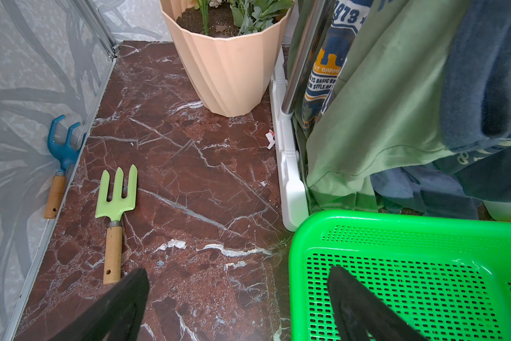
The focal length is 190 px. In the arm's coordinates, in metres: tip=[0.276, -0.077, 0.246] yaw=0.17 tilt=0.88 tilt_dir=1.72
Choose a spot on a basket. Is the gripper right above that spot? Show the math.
Basket: at (432, 265)
Going straight down, the gripper lands at: (234, 265)
Error right in the picture ≈ 0.320 m
Error up in the picture ≈ -0.004 m
Picture right, in the arm's axes = (cos(yaw), sin(yaw)) = (cos(0.17), sin(0.17)) = (0.986, 0.169)
Picture up, in the arm's axes = (-sin(yaw), cos(yaw)) = (-0.169, 0.986)
Move = error right × picture right + error up × picture up = 0.320 × (0.986, 0.169) + (-0.004) × (-0.169, 0.986) = (0.316, 0.050) m
New position = tip + move = (0.276, -0.077) + (0.316, 0.050) = (0.592, -0.027) m
Distance to move = √(0.316² + 0.050²) = 0.320 m
Lined up (within 0.02 m)? 0.320 ≥ 0.02, so no
